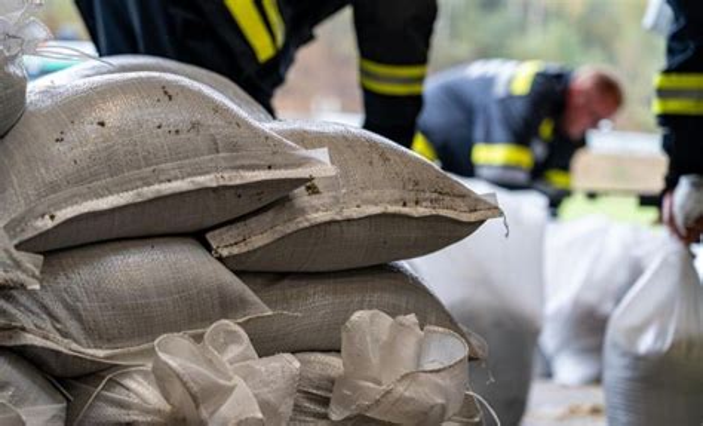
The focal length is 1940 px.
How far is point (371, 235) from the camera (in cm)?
275.0
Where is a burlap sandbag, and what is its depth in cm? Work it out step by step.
Location: (353, 208)
Edges: (208, 235), (493, 205)
Size in the image = sqrt((493 - 208)**2 + (235 - 205)**2) = 287 px
Physical size ~ 40.7 cm
Depth = focal length * physical size / size in the image = 1940 * 40.7 / 287 = 275.1 cm
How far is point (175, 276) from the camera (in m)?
2.647
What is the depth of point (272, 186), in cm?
268.4
